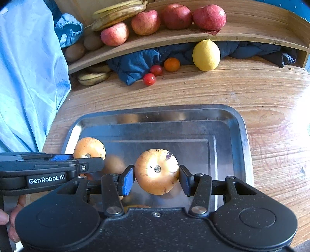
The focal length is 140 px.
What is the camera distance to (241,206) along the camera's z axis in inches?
2.10

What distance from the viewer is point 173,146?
0.649ft

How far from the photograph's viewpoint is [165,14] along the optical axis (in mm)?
225

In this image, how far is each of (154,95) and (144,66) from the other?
0.079 metres

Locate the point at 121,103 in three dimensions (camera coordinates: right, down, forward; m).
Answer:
(-0.069, -0.059, 0.270)

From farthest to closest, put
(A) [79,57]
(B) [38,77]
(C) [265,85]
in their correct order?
(A) [79,57] > (B) [38,77] > (C) [265,85]

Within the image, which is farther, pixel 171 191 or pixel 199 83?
pixel 199 83

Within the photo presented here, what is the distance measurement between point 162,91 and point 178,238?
246 mm

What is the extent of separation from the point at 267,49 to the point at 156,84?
0.279m

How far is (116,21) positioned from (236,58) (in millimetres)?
271

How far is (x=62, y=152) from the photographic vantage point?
0.740 ft

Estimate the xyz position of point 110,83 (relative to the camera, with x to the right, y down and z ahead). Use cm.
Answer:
(-11.0, -11.9, 31.8)

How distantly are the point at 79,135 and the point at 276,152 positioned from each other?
13.11 inches

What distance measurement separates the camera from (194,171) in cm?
17.3

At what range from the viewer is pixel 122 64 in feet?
0.949

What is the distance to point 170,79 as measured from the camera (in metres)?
0.269

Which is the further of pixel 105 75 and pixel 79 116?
pixel 105 75

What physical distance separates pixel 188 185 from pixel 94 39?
37.1 centimetres

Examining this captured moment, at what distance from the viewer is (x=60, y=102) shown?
328mm

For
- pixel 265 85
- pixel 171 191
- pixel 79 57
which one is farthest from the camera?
pixel 79 57

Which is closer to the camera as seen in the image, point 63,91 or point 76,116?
point 76,116

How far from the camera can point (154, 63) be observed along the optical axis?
285mm

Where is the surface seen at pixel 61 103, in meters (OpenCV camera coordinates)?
(-0.262, -0.082, 0.330)
